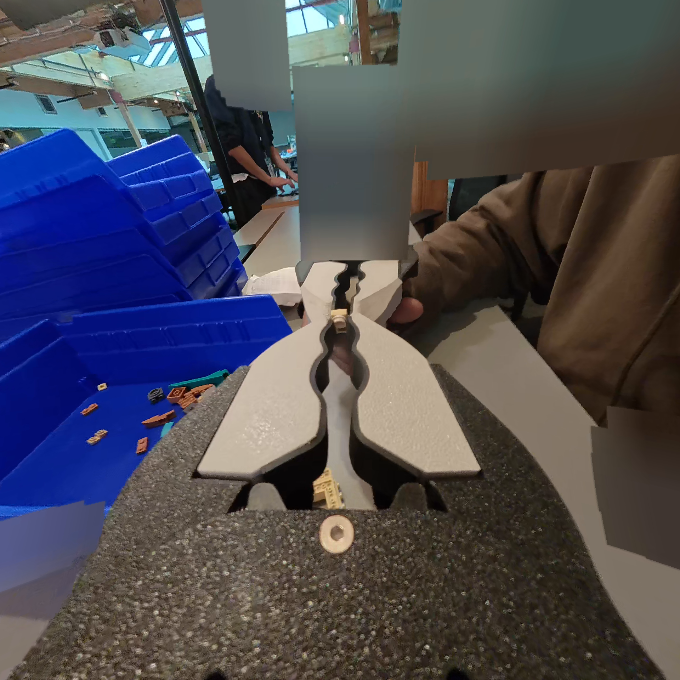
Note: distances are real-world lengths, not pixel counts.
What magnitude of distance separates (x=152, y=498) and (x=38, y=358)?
0.395 m

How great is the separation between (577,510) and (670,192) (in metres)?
0.236

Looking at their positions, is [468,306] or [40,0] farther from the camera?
[40,0]

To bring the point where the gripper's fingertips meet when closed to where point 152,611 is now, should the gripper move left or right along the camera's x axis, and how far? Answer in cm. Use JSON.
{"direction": "left", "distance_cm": 2.7}

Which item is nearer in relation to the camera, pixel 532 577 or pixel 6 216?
pixel 532 577

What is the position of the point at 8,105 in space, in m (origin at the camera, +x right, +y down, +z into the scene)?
(-5.683, -4.014, 4.888)

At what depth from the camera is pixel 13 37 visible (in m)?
4.183

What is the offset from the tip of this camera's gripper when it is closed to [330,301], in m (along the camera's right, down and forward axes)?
(-0.005, -0.012, 0.014)

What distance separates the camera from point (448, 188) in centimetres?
163.5

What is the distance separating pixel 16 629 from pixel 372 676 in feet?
0.971

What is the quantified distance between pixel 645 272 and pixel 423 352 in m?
0.195

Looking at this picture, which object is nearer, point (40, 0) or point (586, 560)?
point (586, 560)

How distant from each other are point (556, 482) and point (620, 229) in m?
0.221

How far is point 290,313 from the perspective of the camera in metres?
0.466

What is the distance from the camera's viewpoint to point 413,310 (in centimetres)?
19.3

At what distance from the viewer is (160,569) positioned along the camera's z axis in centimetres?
4.5

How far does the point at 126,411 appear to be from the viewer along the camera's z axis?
334 millimetres

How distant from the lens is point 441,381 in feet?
0.289

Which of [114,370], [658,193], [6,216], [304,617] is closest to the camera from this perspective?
[304,617]

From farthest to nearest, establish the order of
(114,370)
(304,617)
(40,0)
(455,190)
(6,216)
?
(455,190), (40,0), (114,370), (6,216), (304,617)

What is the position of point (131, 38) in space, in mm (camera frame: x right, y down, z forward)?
(-3002, -4339, 4109)

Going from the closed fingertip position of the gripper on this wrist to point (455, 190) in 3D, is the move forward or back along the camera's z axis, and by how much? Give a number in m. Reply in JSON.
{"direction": "forward", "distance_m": 1.355}

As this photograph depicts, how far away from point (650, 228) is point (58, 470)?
1.840 feet

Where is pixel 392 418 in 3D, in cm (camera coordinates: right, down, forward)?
(1.4, 2.1, 7.6)

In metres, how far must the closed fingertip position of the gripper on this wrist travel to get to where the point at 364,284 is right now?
0.040

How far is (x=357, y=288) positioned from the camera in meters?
0.171

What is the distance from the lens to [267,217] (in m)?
1.505
